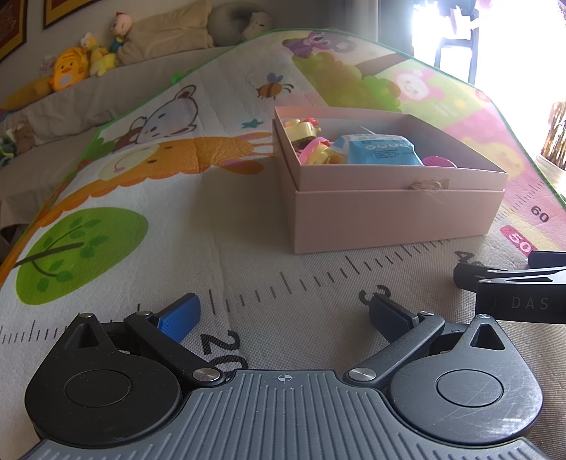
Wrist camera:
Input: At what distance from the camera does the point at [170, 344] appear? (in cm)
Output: 7.3
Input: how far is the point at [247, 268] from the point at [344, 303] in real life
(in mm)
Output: 70
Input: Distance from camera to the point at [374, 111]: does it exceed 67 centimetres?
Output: nope
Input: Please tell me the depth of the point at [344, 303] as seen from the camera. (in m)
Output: 0.158
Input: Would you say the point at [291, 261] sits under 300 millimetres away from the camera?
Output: yep
